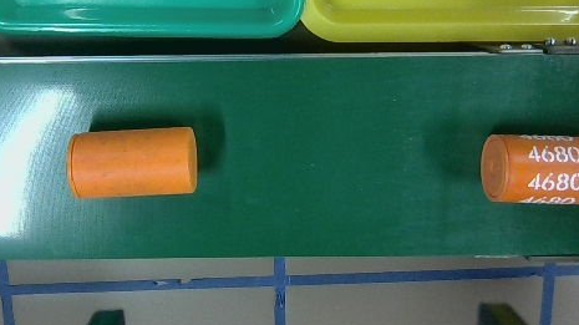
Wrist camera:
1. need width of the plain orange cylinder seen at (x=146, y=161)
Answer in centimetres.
4.5 centimetres
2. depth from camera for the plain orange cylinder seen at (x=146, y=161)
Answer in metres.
0.386 metres
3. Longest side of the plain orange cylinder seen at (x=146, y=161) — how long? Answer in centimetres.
8.7 centimetres
